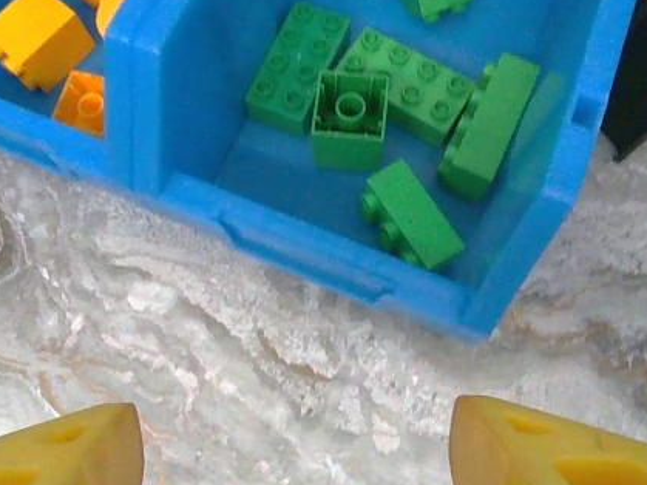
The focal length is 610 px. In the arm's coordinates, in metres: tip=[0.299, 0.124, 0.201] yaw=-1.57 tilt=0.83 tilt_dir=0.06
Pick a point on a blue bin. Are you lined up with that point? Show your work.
Blue bin: pixel (304, 235)
Going straight down, the gripper lands at: (326, 440)
Gap right in the image ≈ -0.004 m
Gap up in the image ≈ 0.075 m
Image right, in the arm's axes = (cos(yaw), sin(yaw)) = (cos(-1.57), sin(-1.57)) = (0.001, -1.000)
Image up, in the arm's axes = (-sin(yaw), cos(yaw)) = (1.000, 0.001)
Move = gap right × image right + gap up × image up = -0.004 × (0.001, -1.000) + 0.075 × (1.000, 0.001) = (0.075, 0.004) m
Target = tip + move = (0.299, 0.124) + (0.075, 0.004) = (0.374, 0.128) m
Length of the move = √(0.075² + 0.004²) = 0.075 m
Lined up (within 0.02 m)? 0.075 ≥ 0.02, so no
